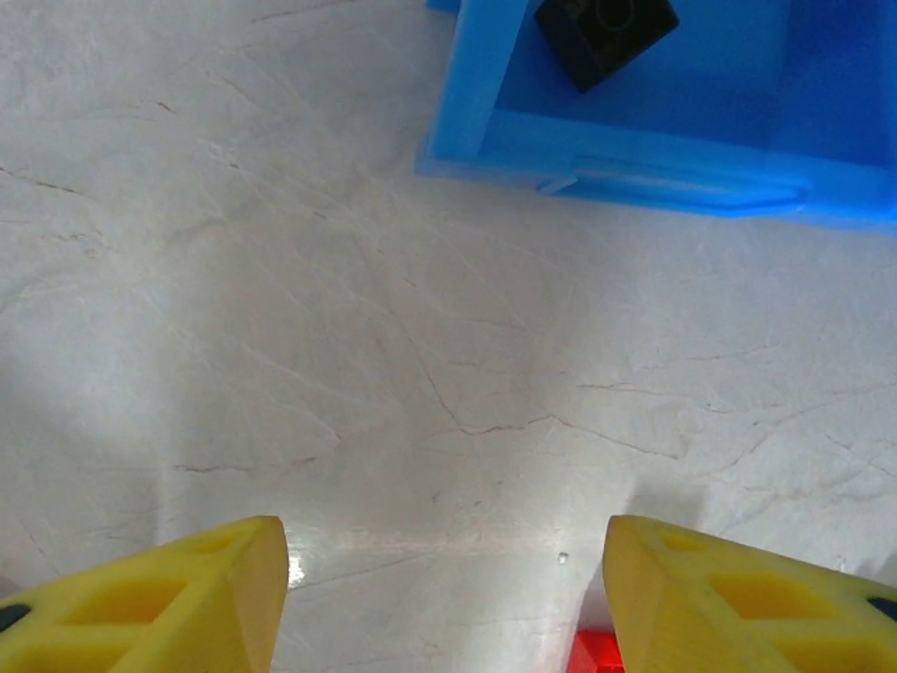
> distance left right from fingers to the blue tray at pixel <758, 111> (cm)? Return JSON. Use signs: + is right.
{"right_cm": 12.2}
> What is the up/down distance the TCP must travel in the tool frame to align with the blue tray at pixel <758, 111> (cm)? Return JSON. Use signs: + is down.
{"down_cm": -5.9}
> How far forward, along the gripper's axis, is the blue tray at pixel <758, 111> from the tips of the jaws (cm)? Return JSON.
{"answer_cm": 15.7}
